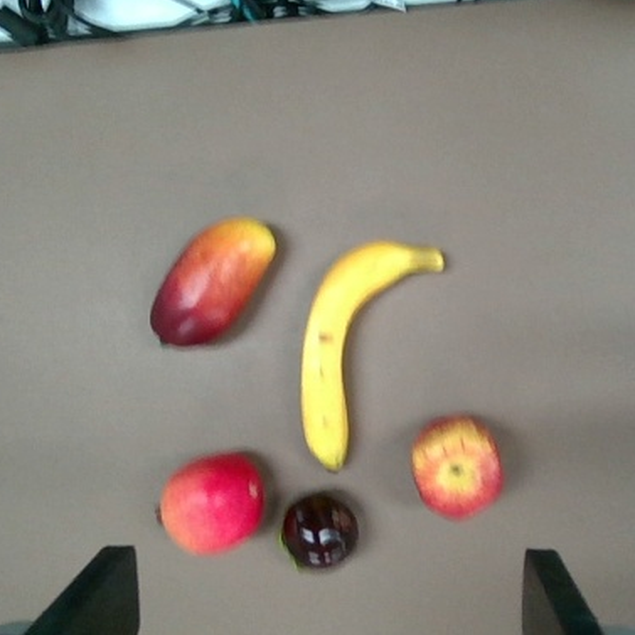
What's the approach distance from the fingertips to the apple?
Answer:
29.8 centimetres
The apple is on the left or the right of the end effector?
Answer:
right
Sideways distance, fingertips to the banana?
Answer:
2.3 centimetres left
